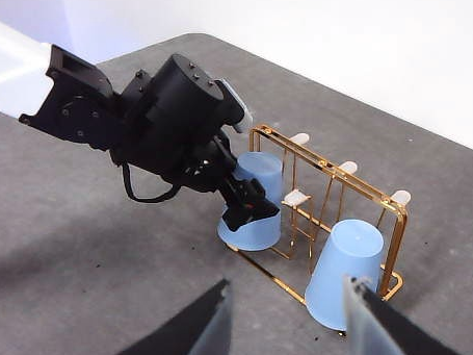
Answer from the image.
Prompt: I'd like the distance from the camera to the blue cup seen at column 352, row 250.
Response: ~0.47 m

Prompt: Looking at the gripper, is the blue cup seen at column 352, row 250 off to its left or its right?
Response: right

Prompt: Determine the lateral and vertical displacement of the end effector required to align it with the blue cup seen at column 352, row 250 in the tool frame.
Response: 0.06 m right and 0.15 m down

